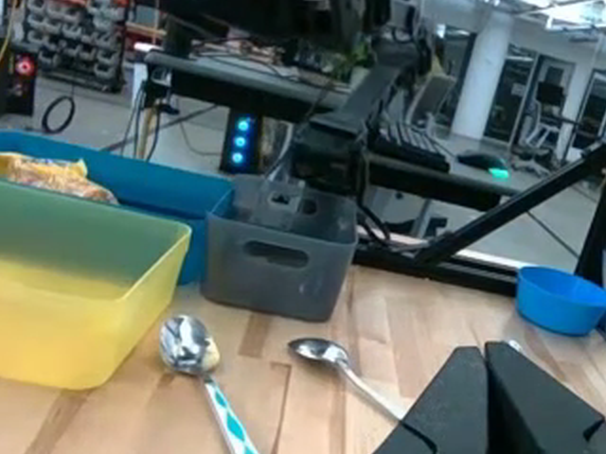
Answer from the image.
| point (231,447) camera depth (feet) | 1.2 |
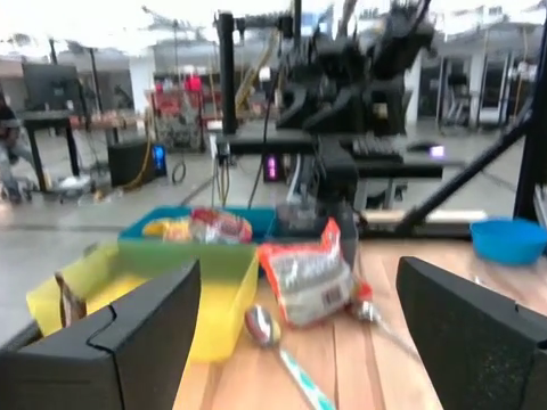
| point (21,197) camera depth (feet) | 14.2 |
